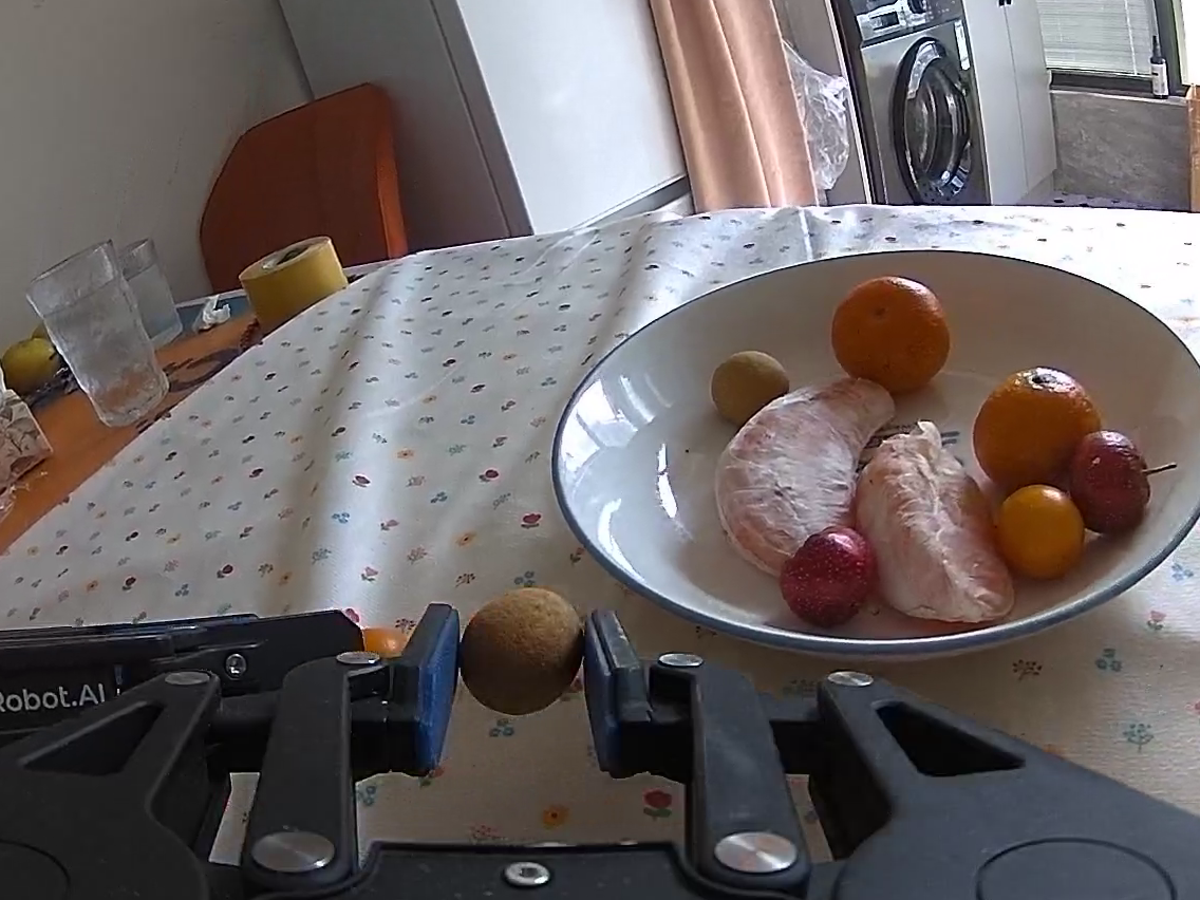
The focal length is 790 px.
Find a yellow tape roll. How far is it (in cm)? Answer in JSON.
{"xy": [293, 278], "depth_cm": 57.3}
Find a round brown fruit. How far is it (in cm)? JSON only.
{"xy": [522, 653], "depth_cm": 12.0}
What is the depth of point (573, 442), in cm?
24.3
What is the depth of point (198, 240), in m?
1.302
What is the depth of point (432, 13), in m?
0.956
